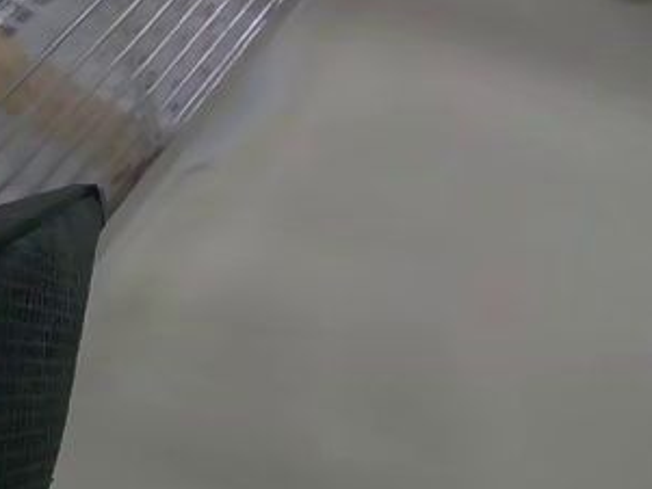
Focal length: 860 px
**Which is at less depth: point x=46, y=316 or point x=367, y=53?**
Point x=46, y=316 sits closer.

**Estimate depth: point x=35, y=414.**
8.0 cm from the camera.

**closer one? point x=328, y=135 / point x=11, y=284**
The nearer one is point x=11, y=284.

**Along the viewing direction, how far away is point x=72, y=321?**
It's about 9.1 cm away.

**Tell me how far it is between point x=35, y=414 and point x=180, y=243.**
roughly 16.4 cm

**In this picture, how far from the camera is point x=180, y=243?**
Its depth is about 24.3 cm.

